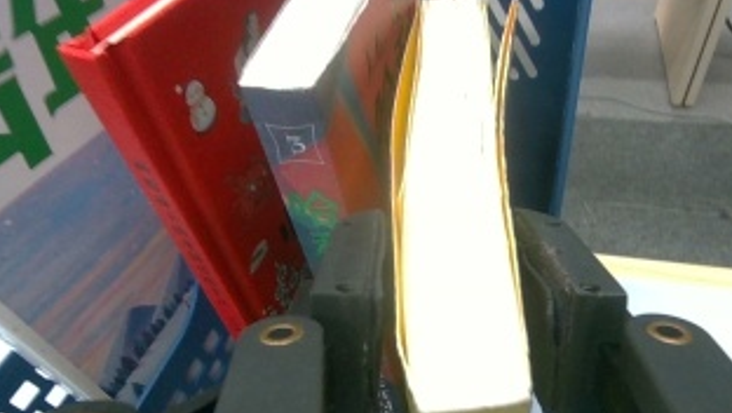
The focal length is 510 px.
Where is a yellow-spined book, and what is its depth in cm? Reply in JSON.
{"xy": [461, 329], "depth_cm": 7.5}
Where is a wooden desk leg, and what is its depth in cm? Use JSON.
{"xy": [688, 15], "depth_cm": 139.9}
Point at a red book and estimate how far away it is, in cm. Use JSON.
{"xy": [153, 62], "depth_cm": 11.3}
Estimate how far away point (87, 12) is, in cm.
17.9
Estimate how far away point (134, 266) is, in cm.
21.7
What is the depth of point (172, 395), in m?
0.24
